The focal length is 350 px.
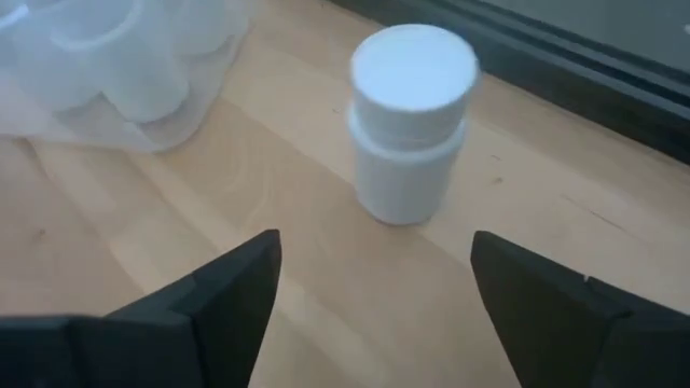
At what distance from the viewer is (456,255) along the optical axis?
0.476 ft

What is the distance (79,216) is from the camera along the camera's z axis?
0.171m

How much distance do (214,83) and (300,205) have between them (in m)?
0.095

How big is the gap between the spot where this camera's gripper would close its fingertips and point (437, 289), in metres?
0.044

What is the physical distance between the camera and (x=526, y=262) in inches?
3.25

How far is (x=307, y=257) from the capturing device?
5.92 inches

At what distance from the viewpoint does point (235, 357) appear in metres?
0.075

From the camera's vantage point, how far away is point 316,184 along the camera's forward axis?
0.168m

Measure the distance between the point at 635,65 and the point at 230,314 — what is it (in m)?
0.205

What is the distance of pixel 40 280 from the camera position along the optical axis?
155 millimetres

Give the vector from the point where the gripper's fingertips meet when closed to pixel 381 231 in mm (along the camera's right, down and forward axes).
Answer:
(5, -3, 45)

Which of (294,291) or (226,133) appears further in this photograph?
(226,133)

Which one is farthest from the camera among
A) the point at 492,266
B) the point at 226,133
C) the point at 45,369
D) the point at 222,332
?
the point at 226,133

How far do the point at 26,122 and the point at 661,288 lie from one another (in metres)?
0.313

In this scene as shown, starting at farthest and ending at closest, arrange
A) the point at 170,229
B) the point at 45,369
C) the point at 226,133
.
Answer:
1. the point at 226,133
2. the point at 170,229
3. the point at 45,369

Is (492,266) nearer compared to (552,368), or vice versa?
(552,368)

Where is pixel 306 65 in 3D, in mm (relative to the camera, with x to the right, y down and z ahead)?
(-22, -78, 209)

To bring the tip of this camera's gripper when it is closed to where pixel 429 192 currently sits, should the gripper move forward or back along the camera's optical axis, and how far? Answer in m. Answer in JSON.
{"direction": "forward", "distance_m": 0.025}

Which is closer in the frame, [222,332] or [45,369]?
[45,369]

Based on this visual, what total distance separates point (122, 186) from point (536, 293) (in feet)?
0.607

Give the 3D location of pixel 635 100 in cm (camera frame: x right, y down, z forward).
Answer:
(12.9, -4.2, 15.6)

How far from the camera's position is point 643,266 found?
13.6cm

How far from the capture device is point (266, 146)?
182 millimetres

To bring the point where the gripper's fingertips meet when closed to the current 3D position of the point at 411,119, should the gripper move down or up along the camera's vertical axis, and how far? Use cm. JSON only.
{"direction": "up", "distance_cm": 4.0}

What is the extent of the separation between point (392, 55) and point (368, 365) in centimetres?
10.7

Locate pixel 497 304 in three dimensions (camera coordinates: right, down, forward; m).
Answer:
(0.040, 0.028, 0.093)

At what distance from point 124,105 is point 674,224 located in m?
0.251
